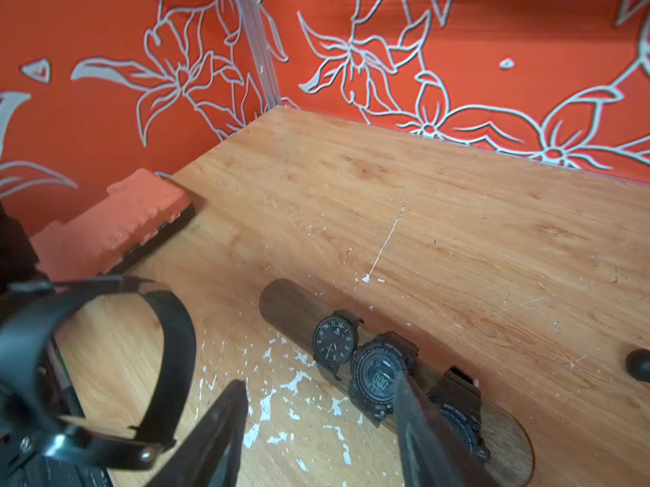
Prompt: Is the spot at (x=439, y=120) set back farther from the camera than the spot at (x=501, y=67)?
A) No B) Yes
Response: B)

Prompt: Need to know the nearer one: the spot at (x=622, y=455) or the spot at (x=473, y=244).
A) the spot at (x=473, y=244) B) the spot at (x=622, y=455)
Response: B)

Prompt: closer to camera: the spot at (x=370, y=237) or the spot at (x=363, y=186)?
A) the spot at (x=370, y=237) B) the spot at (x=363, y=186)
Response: A)

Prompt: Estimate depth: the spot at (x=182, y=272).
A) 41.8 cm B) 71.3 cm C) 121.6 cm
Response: A)

